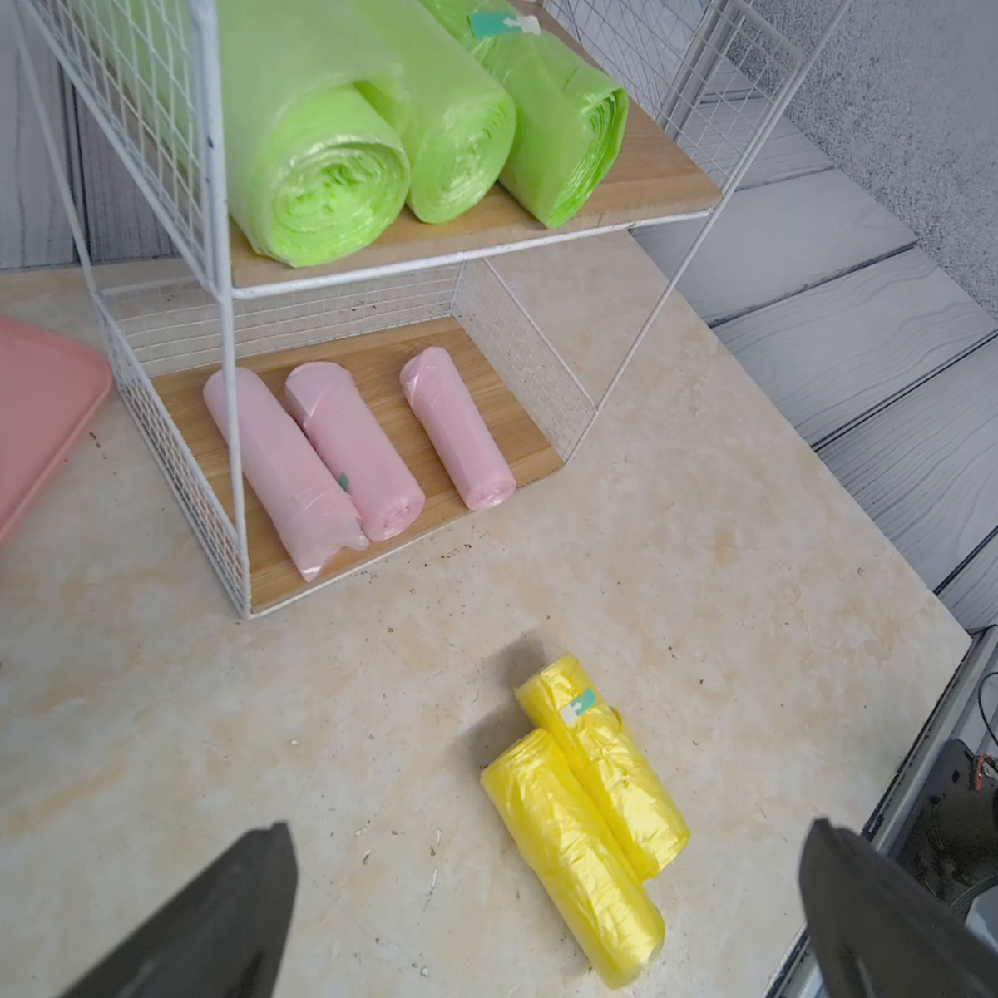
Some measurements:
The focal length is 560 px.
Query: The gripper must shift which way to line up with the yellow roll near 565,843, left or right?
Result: right
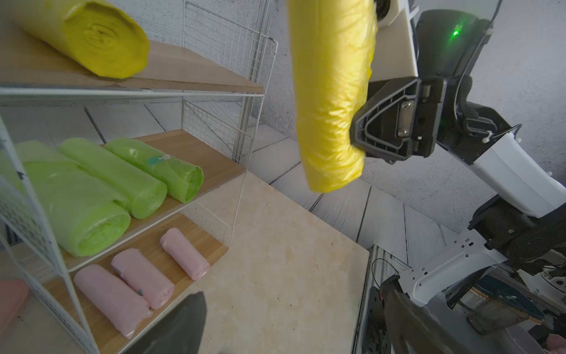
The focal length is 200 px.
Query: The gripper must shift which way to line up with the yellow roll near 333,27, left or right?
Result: right
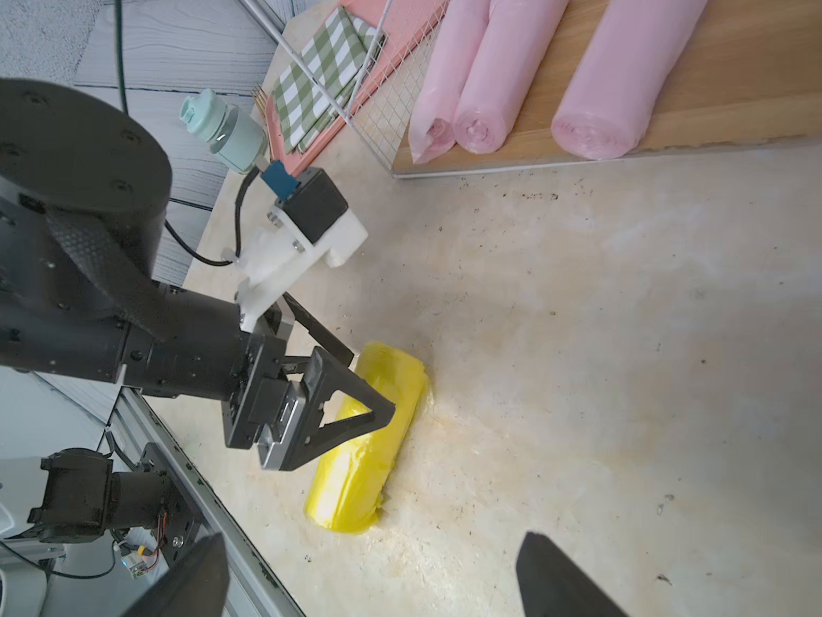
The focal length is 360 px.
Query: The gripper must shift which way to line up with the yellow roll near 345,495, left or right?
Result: left
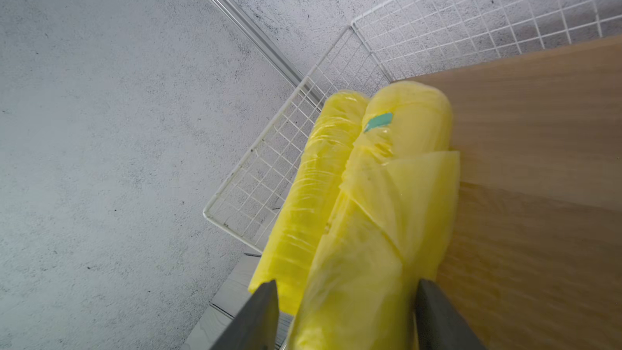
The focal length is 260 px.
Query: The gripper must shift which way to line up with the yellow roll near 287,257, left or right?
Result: left
